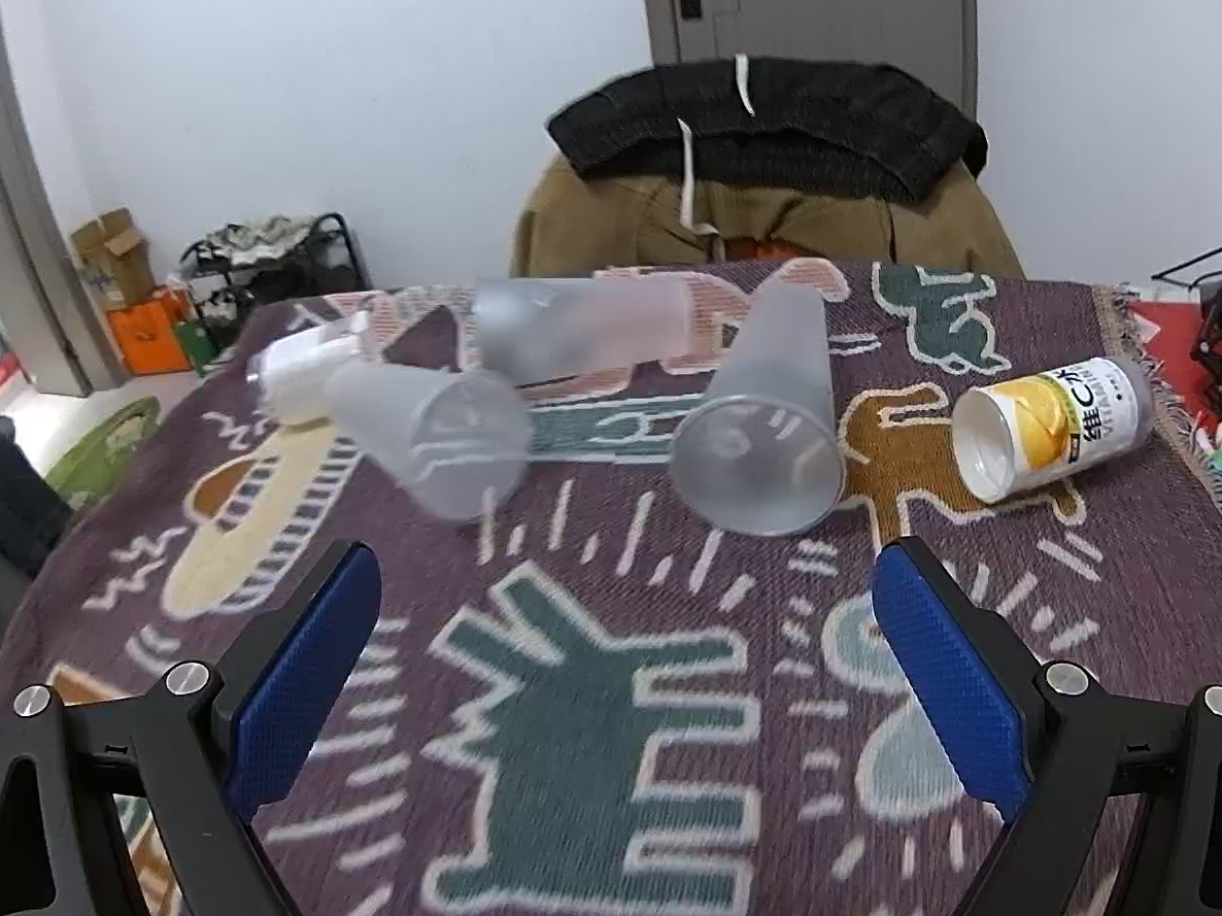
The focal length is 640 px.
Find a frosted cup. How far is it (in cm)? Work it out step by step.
Location: (755, 456)
Edges: (686, 417), (833, 400)
Size in the image = √((833 - 686)² + (417 - 400)²) = 148 px
Actual size ≈ 7.2 cm
Distance = focal length · actual size / size in the image = 640 · 7.2 / 148 = 31.1 cm
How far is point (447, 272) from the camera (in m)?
1.985
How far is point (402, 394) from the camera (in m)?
0.346
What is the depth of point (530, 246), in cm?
75.0
